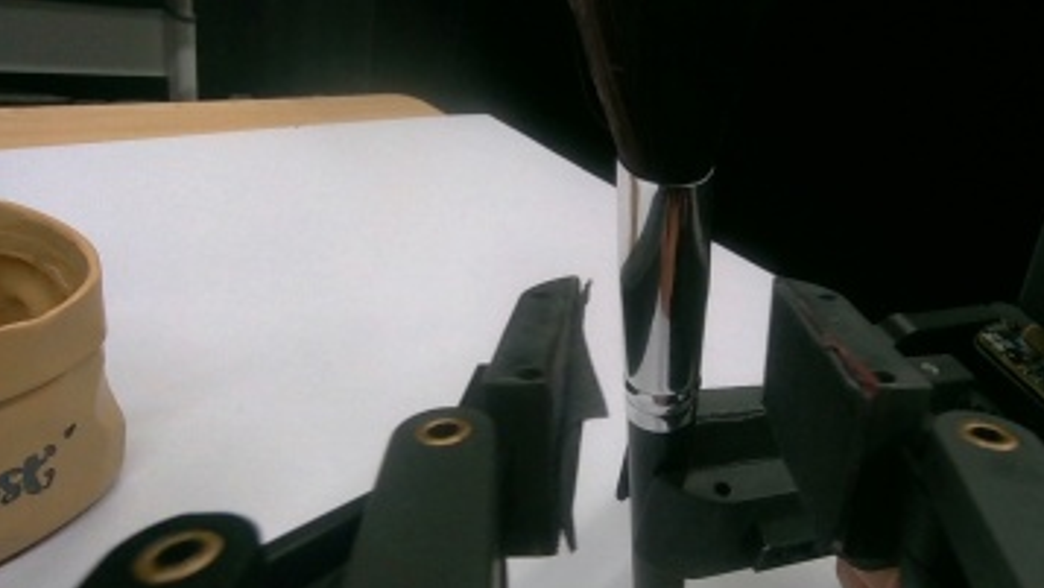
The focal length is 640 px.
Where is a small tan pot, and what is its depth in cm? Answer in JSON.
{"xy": [57, 408], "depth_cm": 16.0}
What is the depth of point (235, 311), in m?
0.28
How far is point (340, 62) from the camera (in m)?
2.15
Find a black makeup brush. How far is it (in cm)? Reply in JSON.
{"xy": [668, 4], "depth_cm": 6.2}
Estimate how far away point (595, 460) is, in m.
0.27
